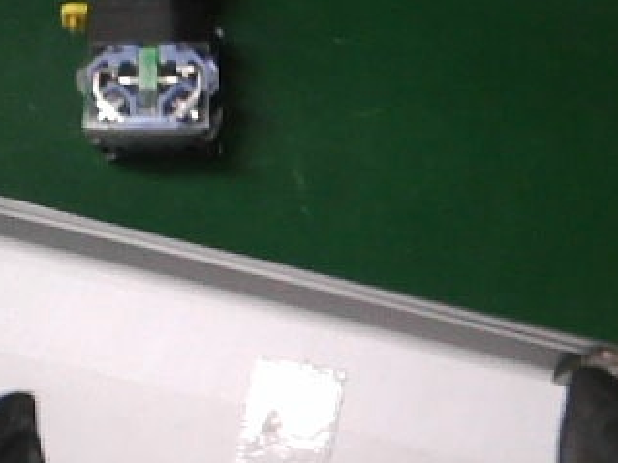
Between pixel <289, 186> and pixel <37, 369>, the lens is nearest to pixel <289, 186>.
The distance between the lens and pixel <31, 192> is 10.5 in.
Pixel <450, 297> and pixel <369, 223> sit about 1.2 in from each other.
Pixel <450, 297> has a depth from the camera of 10.1 in.
The distance between the lens and pixel <369, 223> is 10.3 in.
